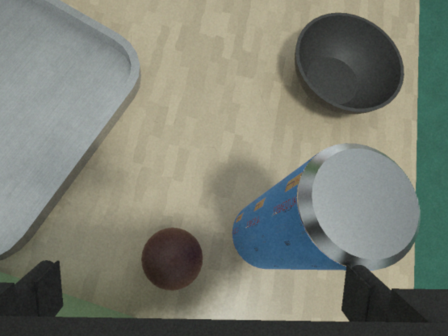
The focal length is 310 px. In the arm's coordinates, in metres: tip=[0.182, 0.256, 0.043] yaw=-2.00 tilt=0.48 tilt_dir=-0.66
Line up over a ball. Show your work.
Ball: at (172, 258)
Where the gripper would land: (185, 277)
Offset right in the picture: about -0.010 m
Offset up in the picture: about 0.012 m
Picture right, in the arm's axes = (cos(yaw), sin(yaw)) = (cos(-2.00), sin(-2.00)) = (-0.416, -0.909)
Picture up, in the arm's axes = (-sin(yaw), cos(yaw)) = (0.909, -0.416)
Move = offset right * picture right + offset up * picture up = -0.010 * (-0.416, -0.909) + 0.012 * (0.909, -0.416) = (0.015, 0.004) m
Goal = tip + move = (0.182, 0.256) + (0.015, 0.004) = (0.197, 0.260) m
Length of the move = sqrt(0.015^2 + 0.004^2) = 0.016 m
Lined up before the move (within 0.02 m)? 0.016 < 0.02, so yes
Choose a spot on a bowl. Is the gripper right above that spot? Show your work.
Bowl: at (348, 64)
Where the gripper would land: (185, 277)
Offset right in the picture: about 0.153 m
Offset up in the picture: about 0.197 m
Picture right, in the arm's axes = (cos(yaw), sin(yaw)) = (cos(-2.00), sin(-2.00)) = (-0.416, -0.909)
Picture up, in the arm's axes = (-sin(yaw), cos(yaw)) = (0.909, -0.416)
Move = offset right * picture right + offset up * picture up = 0.153 * (-0.416, -0.909) + 0.197 * (0.909, -0.416) = (0.115, -0.221) m
Goal = tip + move = (0.182, 0.256) + (0.115, -0.221) = (0.297, 0.035) m
Length of the move = sqrt(0.115^2 + (-0.221)^2) = 0.249 m
Lined up (within 0.02 m)? 0.249 >= 0.02, so no
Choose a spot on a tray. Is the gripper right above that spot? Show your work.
Tray: at (21, 112)
Where the gripper would land: (185, 277)
Offset right in the picture: about -0.134 m
Offset up in the picture: about 0.125 m
Picture right, in the arm's axes = (cos(yaw), sin(yaw)) = (cos(-2.00), sin(-2.00)) = (-0.416, -0.909)
Picture up, in the arm's axes = (-sin(yaw), cos(yaw)) = (0.909, -0.416)
Move = offset right * picture right + offset up * picture up = -0.134 * (-0.416, -0.909) + 0.125 * (0.909, -0.416) = (0.169, 0.070) m
Goal = tip + move = (0.182, 0.256) + (0.169, 0.070) = (0.351, 0.326) m
Length of the move = sqrt(0.169^2 + 0.070^2) = 0.183 m
Lined up (within 0.02 m)? 0.183 >= 0.02, so no
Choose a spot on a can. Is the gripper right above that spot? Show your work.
Can: at (332, 214)
Where the gripper would land: (185, 277)
Offset right in the picture: about 0.049 m
Offset up in the picture: about 0.027 m
Picture right, in the arm's axes = (cos(yaw), sin(yaw)) = (cos(-2.00), sin(-2.00)) = (-0.416, -0.909)
Picture up, in the arm's axes = (-sin(yaw), cos(yaw)) = (0.909, -0.416)
Move = offset right * picture right + offset up * picture up = 0.049 * (-0.416, -0.909) + 0.027 * (0.909, -0.416) = (0.004, -0.056) m
Goal = tip + move = (0.182, 0.256) + (0.004, -0.056) = (0.186, 0.200) m
Length of the move = sqrt(0.004^2 + (-0.056)^2) = 0.056 m
Lined up (within 0.02 m)? 0.056 >= 0.02, so no
